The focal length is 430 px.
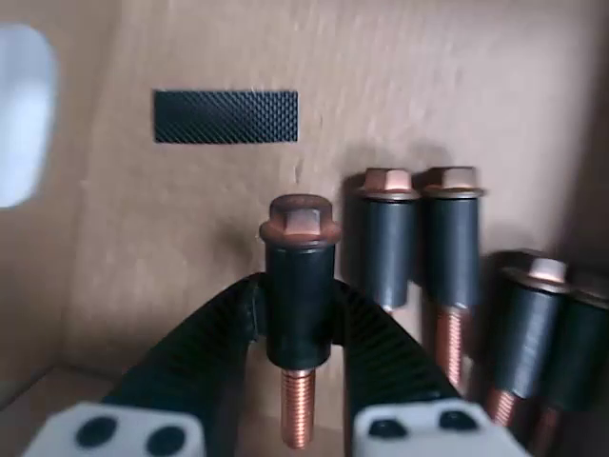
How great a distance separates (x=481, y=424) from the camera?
7.9 cm

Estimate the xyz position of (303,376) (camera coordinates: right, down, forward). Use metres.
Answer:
(-0.003, 0.042, 0.123)

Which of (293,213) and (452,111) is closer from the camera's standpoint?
(293,213)

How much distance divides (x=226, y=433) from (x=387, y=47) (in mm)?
124

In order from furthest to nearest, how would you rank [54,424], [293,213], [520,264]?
[520,264] → [293,213] → [54,424]

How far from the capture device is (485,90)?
5.67 inches

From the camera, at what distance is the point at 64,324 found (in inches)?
6.15

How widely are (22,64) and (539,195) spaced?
7.13 inches

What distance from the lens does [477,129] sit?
0.14 meters

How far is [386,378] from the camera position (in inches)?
3.65

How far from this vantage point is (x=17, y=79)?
0.15 metres

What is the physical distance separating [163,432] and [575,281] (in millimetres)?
122

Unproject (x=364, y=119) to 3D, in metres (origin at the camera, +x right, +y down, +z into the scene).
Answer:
(0.018, -0.037, 0.146)

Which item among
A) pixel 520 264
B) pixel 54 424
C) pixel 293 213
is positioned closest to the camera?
pixel 54 424

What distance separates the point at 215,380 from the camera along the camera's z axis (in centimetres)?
9.1

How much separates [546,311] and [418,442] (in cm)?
7.7

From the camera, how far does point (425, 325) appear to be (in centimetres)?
15.1

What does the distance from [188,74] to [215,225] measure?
0.05 m

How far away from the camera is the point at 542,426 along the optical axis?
5.54 inches

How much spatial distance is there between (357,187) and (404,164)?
0.02 metres

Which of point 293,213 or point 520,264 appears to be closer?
point 293,213

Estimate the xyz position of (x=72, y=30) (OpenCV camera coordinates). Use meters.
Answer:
(-0.079, -0.065, 0.142)

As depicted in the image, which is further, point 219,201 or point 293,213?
point 219,201
